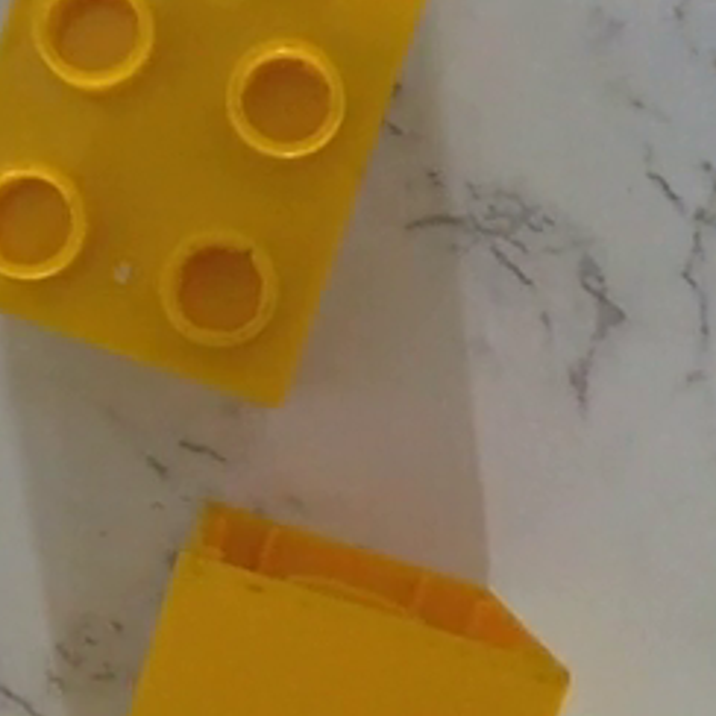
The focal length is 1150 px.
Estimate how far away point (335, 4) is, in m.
0.093
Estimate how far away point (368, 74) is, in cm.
9.5
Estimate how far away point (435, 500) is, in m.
0.119
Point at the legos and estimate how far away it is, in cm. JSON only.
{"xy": [198, 71], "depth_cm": 9.1}
